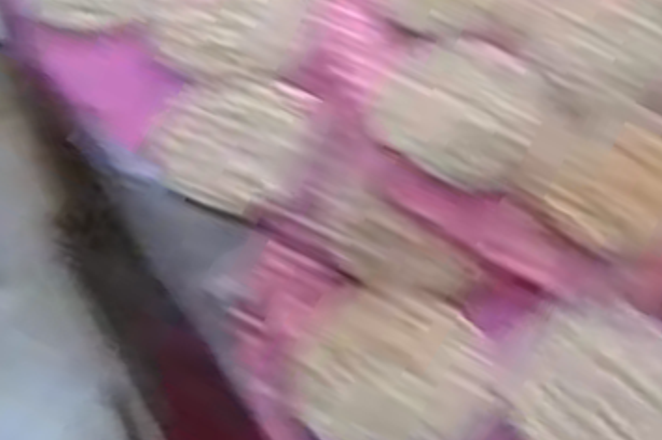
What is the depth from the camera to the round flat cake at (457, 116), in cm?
62.6
